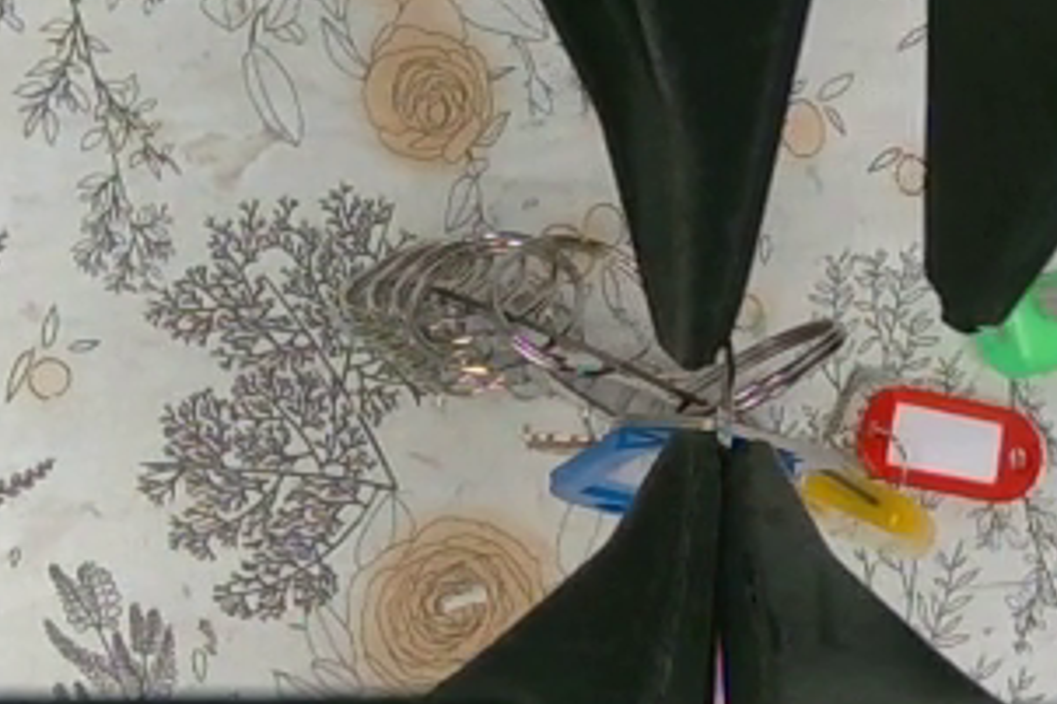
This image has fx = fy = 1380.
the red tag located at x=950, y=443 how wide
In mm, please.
22 mm
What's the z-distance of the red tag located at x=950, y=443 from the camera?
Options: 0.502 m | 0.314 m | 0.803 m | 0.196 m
0.314 m
